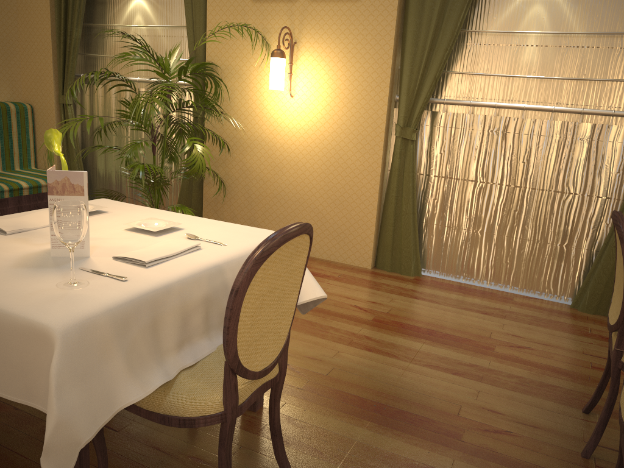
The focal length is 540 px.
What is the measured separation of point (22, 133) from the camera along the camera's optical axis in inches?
218

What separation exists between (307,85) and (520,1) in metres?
1.61

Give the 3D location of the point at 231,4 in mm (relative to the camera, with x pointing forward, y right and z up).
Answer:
(4392, -656, 1865)

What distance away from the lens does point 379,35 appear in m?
3.92

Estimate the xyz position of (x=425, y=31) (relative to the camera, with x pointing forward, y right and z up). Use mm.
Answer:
(3790, 793, 1421)

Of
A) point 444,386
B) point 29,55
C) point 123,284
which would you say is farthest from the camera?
point 29,55

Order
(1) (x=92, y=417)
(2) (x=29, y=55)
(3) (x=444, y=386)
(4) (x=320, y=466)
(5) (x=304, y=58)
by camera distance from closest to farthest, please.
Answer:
(1) (x=92, y=417) < (4) (x=320, y=466) < (3) (x=444, y=386) < (5) (x=304, y=58) < (2) (x=29, y=55)

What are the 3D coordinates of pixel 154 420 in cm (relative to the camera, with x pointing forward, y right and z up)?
(154, -45, -53)

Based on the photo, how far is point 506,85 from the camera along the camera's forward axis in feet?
12.5

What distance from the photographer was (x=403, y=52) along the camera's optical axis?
12.8ft

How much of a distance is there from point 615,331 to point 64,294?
2.04 m

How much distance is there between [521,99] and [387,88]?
3.09 ft

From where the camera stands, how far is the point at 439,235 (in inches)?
165

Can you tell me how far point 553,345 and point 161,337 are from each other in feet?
8.01

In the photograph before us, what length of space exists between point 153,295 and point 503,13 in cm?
331

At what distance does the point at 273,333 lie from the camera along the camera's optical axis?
1.65m

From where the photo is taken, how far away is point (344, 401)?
2401 millimetres

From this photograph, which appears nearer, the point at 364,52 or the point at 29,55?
the point at 364,52

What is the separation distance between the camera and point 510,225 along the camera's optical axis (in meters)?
3.94

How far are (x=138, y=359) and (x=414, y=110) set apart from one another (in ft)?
9.99

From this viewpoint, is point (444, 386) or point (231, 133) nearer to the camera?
point (444, 386)

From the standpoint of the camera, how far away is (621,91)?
139 inches

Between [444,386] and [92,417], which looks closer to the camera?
[92,417]
